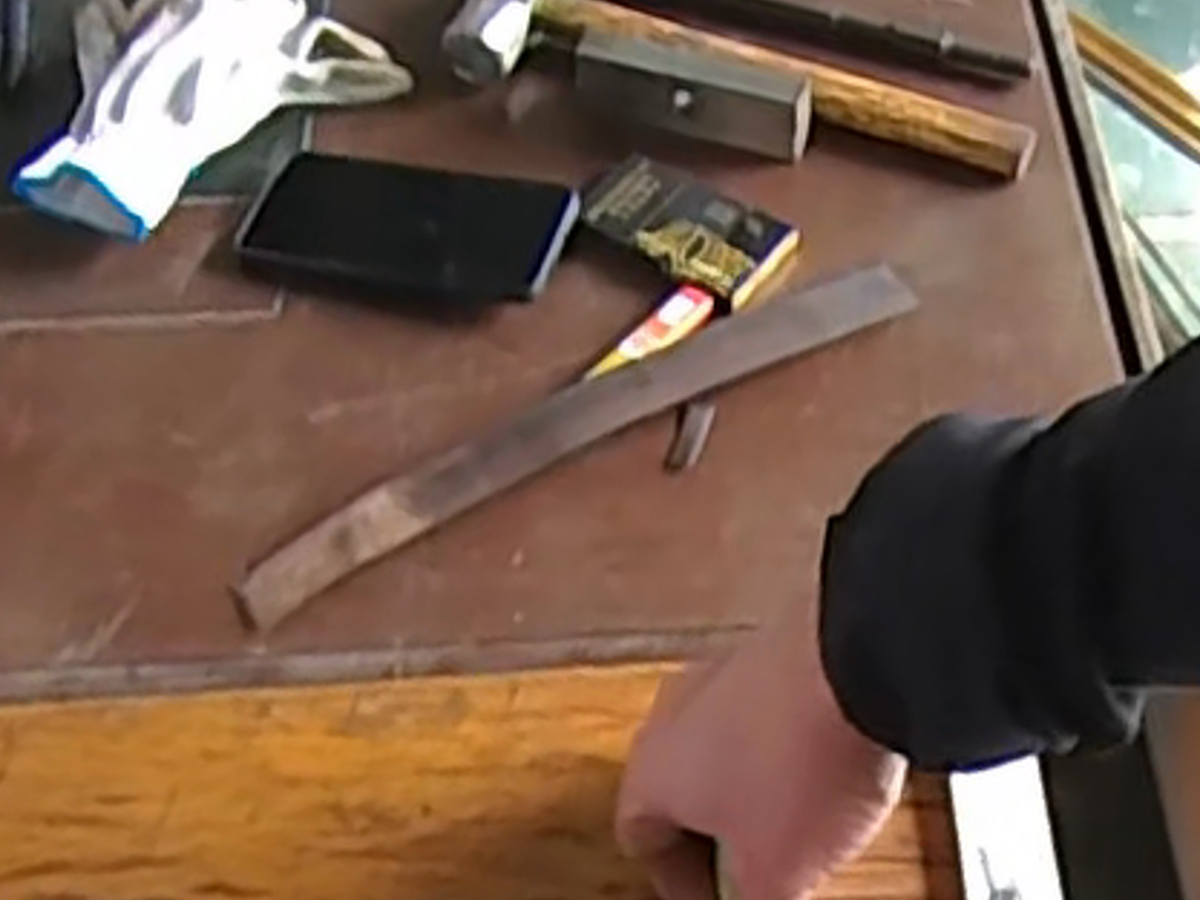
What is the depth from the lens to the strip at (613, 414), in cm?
75.2
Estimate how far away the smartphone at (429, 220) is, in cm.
85.1
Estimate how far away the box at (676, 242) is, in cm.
84.5
